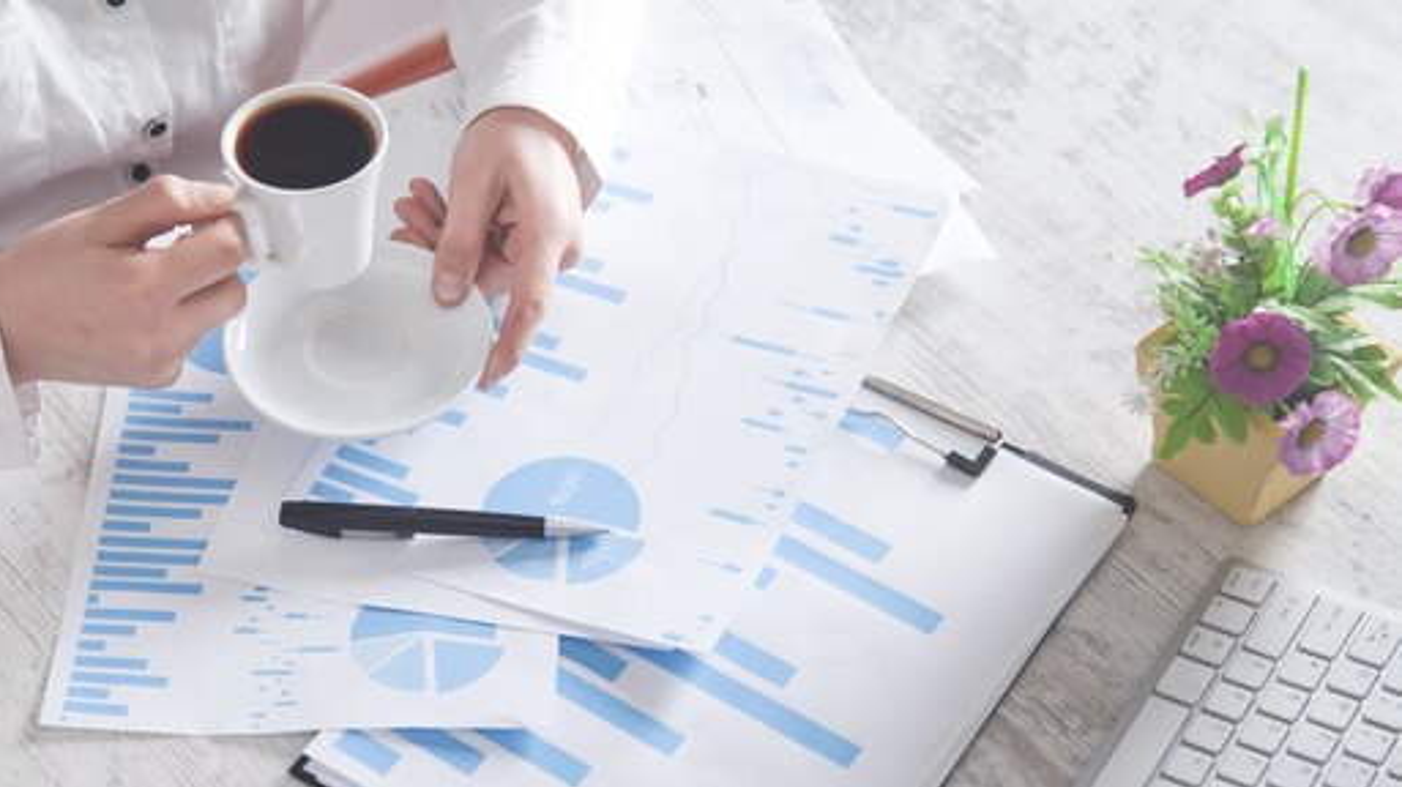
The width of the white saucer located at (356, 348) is 12 centimetres.
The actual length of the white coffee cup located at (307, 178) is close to 8 centimetres.
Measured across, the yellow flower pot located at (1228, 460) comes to 8 centimetres.
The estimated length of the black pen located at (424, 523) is 14 centimetres.
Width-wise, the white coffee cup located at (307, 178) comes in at 6 centimetres.
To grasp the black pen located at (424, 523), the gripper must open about 1 centimetre.
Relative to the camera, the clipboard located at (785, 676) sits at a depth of 101 centimetres.
